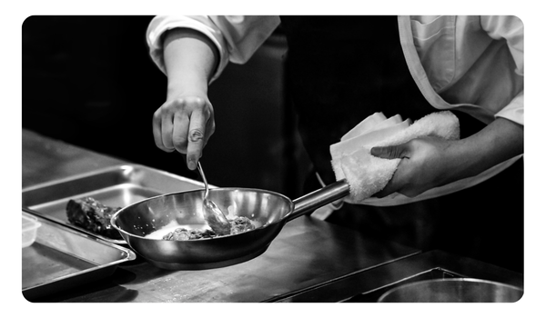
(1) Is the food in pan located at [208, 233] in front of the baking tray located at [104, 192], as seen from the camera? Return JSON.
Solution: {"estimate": true}
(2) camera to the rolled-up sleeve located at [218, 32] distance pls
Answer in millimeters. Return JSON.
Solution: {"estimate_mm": 1845}
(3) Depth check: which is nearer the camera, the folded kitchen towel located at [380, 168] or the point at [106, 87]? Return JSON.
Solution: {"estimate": "folded kitchen towel located at [380, 168]"}
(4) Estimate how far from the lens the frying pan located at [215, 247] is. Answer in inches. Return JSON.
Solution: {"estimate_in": 63.2}
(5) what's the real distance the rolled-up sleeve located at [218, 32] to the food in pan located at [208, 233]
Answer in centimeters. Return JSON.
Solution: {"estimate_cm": 34.7}
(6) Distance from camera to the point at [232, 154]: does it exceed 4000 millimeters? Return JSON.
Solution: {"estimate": false}
